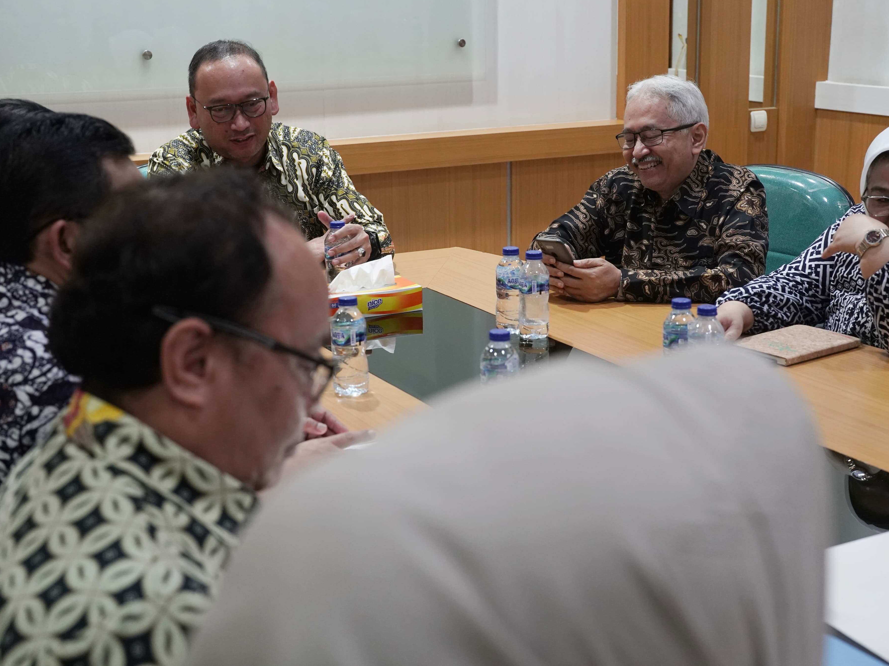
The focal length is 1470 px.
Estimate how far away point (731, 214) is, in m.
2.846
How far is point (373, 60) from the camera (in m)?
3.864
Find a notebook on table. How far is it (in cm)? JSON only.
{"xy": [798, 343], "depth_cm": 245.8}
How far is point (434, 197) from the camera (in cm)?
400.6
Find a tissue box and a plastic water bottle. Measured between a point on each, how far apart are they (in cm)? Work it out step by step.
Tissue box: at (384, 298), depth ≈ 269.3 cm
Plastic water bottle: at (349, 349), depth ≈ 237.6 cm
Difference across the image ≈ 9.2 cm
Depth difference = 269.3 − 237.6 = 31.7 cm
Distance = √(difference across the image² + depth difference²) = √(9.2² + 31.7²) = 33.0 cm
